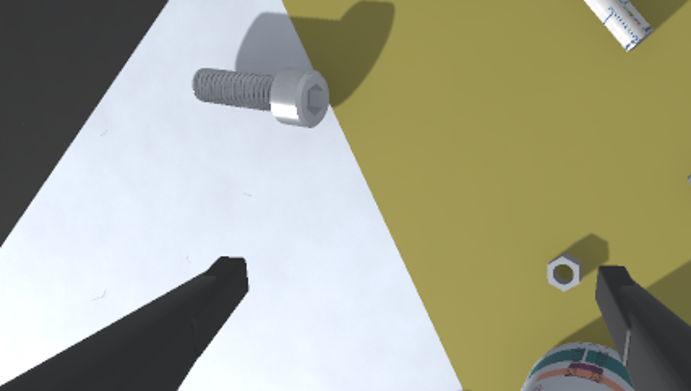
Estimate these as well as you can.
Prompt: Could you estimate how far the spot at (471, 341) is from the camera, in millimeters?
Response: 326 mm

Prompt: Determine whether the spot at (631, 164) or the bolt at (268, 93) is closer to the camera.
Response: the spot at (631, 164)

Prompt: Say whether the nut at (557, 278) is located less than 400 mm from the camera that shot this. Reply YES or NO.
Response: YES

